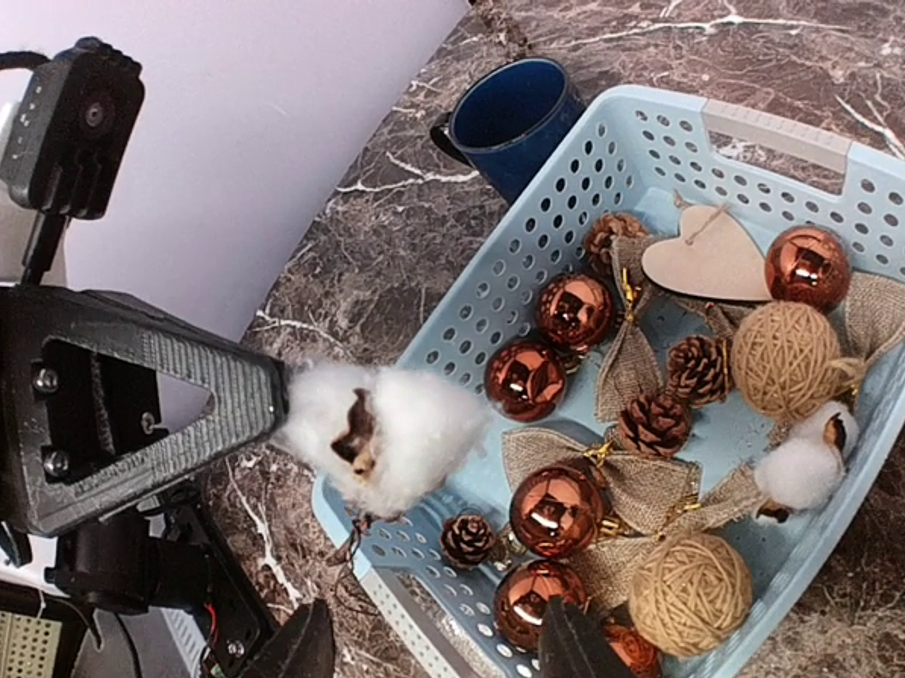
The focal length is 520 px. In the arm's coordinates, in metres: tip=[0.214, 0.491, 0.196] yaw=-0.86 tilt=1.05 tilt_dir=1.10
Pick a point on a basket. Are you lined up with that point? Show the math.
Basket: at (646, 144)
Going straight down, the gripper lands at: (631, 611)
Offset right in the picture ~ 0.064 m
Offset up in the picture ~ 0.249 m
Picture right, in the arm's axes = (cos(yaw), sin(yaw)) = (cos(-0.86), sin(-0.86)) = (0.652, -0.758)
Picture up, in the arm's axes = (-sin(yaw), cos(yaw)) = (0.758, 0.652)
Move = offset right * picture right + offset up * picture up = 0.064 * (0.652, -0.758) + 0.249 * (0.758, 0.652) = (0.230, 0.114) m
Goal = tip + move = (0.214, 0.491) + (0.230, 0.114) = (0.444, 0.605) m
Distance to move = sqrt(0.230**2 + 0.114**2) = 0.257 m
Lined up (within 0.02 m)? 0.257 >= 0.02, so no
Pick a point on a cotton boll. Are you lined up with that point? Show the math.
Cotton boll: at (801, 473)
Going straight down, the gripper lands at: (631, 611)
Offset right in the picture ~ 0.087 m
Offset up in the picture ~ 0.043 m
Picture right, in the arm's axes = (cos(yaw), sin(yaw)) = (cos(-0.86), sin(-0.86)) = (0.652, -0.758)
Picture up, in the arm's axes = (-sin(yaw), cos(yaw)) = (0.758, 0.652)
Move = offset right * picture right + offset up * picture up = 0.087 * (0.652, -0.758) + 0.043 * (0.758, 0.652) = (0.089, -0.038) m
Goal = tip + move = (0.214, 0.491) + (0.089, -0.038) = (0.303, 0.453) m
Distance to move = sqrt(0.089**2 + (-0.038)**2) = 0.097 m
Lined up (within 0.02 m)? 0.097 >= 0.02, so no
